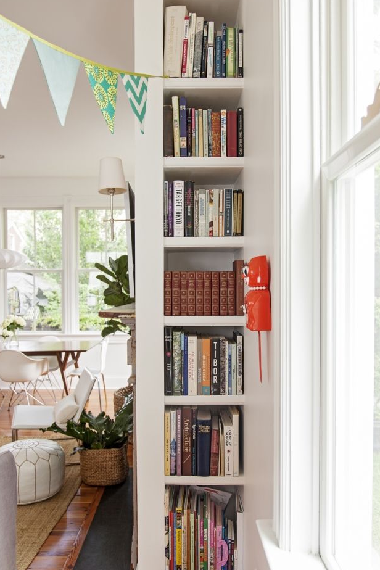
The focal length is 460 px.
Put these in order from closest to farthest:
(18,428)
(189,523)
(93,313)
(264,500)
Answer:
(264,500), (189,523), (18,428), (93,313)

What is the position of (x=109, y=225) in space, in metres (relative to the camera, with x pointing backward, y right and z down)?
(-6.20, -1.08, -0.80)

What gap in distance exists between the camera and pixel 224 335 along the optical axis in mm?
2276

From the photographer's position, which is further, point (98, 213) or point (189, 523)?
point (98, 213)

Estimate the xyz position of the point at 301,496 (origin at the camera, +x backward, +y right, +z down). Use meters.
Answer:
(-1.06, 0.26, 0.49)

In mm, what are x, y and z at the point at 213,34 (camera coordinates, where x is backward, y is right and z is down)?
(-1906, 94, -1020)

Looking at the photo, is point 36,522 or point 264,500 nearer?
point 264,500

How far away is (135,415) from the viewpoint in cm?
199

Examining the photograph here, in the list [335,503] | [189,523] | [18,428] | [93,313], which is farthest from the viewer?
[93,313]

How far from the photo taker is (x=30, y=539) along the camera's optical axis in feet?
7.99

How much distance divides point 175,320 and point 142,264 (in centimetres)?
26

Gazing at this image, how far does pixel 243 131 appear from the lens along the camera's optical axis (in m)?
1.91

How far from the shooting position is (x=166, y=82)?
188 cm

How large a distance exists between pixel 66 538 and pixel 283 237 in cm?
220

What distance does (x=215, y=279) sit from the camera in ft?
6.37

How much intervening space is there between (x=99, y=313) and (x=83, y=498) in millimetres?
1403

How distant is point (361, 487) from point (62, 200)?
5823 millimetres

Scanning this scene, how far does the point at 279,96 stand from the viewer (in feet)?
3.70

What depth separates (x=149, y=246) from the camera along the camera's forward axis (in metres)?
1.87

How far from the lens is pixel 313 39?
1.07m

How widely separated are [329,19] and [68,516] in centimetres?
277

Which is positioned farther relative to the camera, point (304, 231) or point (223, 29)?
point (223, 29)

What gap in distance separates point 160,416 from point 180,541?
53 cm
